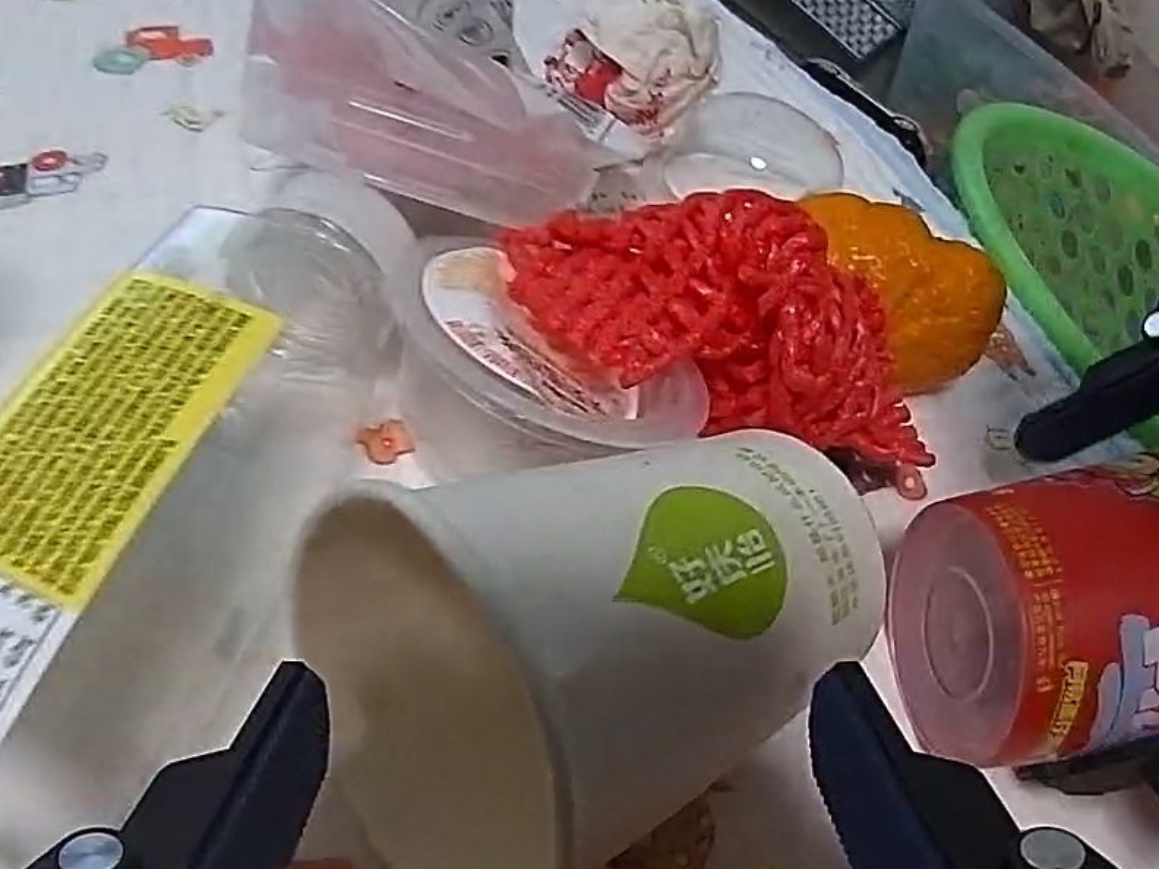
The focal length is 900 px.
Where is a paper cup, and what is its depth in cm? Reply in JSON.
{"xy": [545, 657], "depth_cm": 9.6}
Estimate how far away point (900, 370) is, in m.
0.23
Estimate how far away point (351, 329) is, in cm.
17.6
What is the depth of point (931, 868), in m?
0.07
